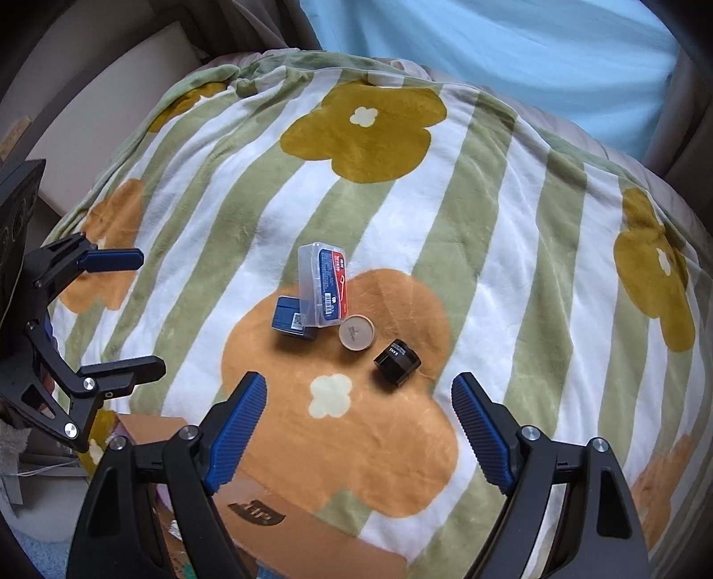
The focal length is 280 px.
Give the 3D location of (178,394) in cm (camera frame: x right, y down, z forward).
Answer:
(-21.1, 10.6, 26.1)

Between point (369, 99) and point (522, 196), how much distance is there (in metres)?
0.287

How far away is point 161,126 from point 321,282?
1.626 ft

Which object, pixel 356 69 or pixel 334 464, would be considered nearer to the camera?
pixel 334 464

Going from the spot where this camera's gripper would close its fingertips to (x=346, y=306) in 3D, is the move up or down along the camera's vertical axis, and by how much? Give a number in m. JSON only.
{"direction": "up", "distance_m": 0.035}

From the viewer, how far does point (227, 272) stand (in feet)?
1.029

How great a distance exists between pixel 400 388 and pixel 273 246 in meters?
0.212

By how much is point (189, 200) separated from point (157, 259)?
0.102 meters

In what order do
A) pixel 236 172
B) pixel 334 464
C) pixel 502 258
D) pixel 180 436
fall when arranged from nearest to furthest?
1. pixel 180 436
2. pixel 334 464
3. pixel 502 258
4. pixel 236 172

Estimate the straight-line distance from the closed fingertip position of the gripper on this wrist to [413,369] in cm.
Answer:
12.0

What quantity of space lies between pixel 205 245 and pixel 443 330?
0.313m

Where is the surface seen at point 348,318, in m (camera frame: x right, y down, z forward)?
(-0.008, 0.013, 0.253)

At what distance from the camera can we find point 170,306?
1.007 feet

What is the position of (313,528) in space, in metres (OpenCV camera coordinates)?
(-0.040, 0.202, 0.184)

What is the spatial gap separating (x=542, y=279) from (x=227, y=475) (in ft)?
1.057

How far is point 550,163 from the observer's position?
0.300 meters

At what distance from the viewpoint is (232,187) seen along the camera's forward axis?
1.063ft

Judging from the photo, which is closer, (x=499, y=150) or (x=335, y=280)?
(x=335, y=280)

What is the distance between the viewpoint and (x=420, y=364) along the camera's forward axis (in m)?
0.250

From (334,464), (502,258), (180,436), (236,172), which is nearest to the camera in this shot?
(180,436)

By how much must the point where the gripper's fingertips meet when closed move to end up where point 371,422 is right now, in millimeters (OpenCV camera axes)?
(12, 70, 101)

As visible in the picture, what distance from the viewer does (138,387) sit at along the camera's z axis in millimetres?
268

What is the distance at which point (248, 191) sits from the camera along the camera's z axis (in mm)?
320

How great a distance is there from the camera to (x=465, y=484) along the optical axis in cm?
19.1

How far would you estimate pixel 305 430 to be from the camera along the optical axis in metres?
0.234

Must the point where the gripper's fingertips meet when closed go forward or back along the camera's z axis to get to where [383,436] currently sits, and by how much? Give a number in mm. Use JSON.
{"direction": "forward", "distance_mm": 95}

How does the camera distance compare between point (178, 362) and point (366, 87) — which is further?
point (366, 87)
